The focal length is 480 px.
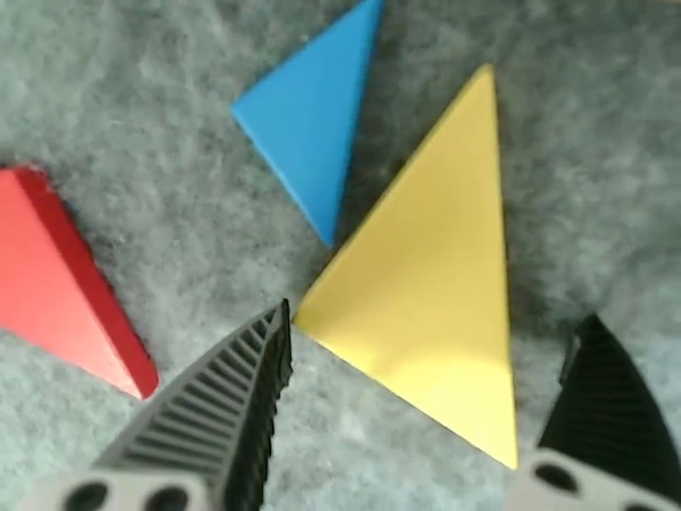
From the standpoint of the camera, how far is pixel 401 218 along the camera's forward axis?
3.70 inches

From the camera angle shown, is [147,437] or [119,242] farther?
[119,242]

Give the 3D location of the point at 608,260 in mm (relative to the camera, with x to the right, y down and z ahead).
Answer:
(57, 2, 100)

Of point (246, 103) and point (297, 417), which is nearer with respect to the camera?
point (246, 103)

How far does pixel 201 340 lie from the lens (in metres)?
0.123

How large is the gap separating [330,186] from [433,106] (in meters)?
0.025

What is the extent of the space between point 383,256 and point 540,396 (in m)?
0.054

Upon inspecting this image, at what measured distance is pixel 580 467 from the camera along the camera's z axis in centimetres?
7.0

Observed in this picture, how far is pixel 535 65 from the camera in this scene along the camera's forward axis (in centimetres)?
8.7

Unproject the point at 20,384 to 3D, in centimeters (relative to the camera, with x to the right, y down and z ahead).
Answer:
(-9.0, 3.9, 14.1)

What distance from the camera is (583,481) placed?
6.8 centimetres

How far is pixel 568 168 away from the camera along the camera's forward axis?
0.306ft

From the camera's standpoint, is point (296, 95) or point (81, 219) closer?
point (296, 95)

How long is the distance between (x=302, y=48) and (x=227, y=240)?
4.5 cm

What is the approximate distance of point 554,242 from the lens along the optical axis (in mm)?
100

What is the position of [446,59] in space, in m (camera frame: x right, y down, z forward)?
(0.021, -0.035, 0.089)

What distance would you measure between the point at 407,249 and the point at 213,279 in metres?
0.047

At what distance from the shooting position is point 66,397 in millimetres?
140

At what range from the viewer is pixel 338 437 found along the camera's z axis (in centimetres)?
13.0

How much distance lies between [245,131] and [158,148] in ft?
0.065

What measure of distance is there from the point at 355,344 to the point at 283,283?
22 mm
